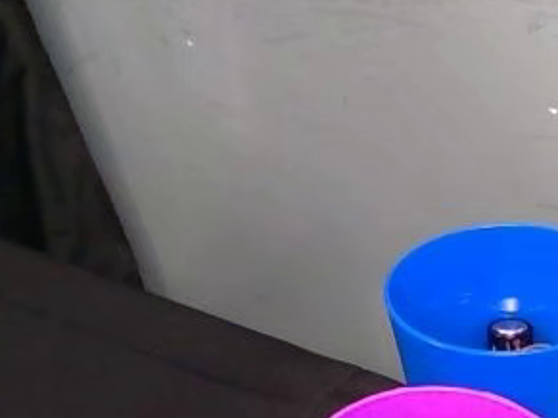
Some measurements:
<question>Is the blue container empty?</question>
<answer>No, it has something inside.</answer>
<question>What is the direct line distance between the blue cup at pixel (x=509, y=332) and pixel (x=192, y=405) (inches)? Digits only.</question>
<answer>11.4</answer>
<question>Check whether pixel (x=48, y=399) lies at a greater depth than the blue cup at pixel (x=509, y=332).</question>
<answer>Yes.</answer>
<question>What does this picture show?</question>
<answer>It shows a blue cup-like container holding a small shiny object, with part of a bright pink container in front of it and a grey surface behind.</answer>
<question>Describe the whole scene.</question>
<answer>A round blue container stands at the right with a small, shiny cylindrical object inside it, and the rim of a bright pink container shows at the bottom edge. A large, smooth grey surface fills most of the view. Dark areas lie to the left and along the bottom.</answer>
